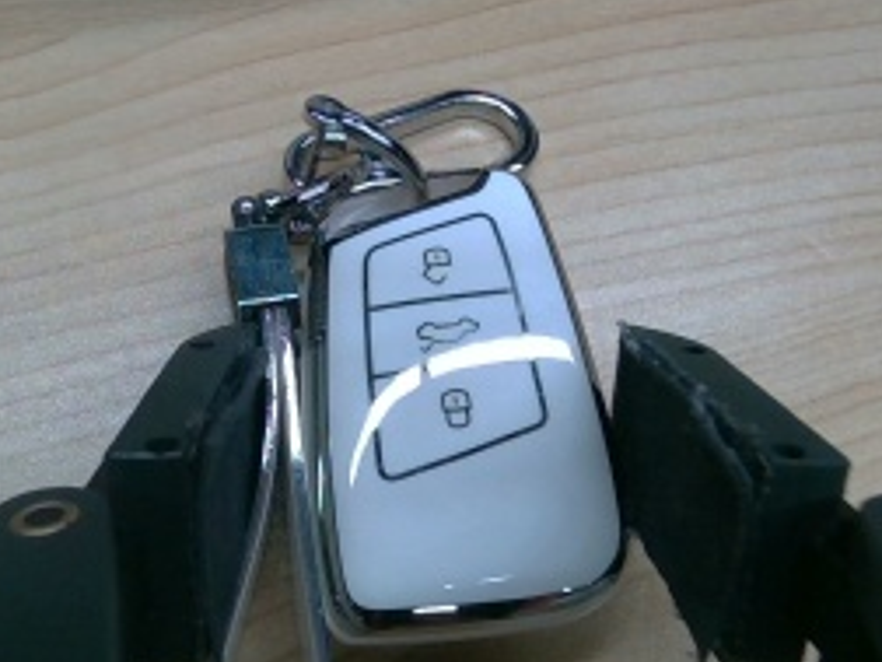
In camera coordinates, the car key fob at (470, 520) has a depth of 82 millimetres.
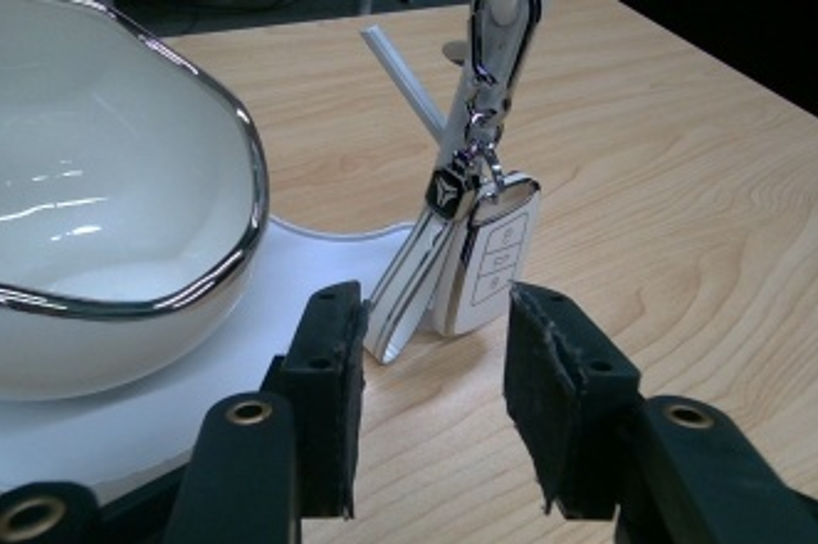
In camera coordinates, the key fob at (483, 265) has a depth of 211 millimetres.
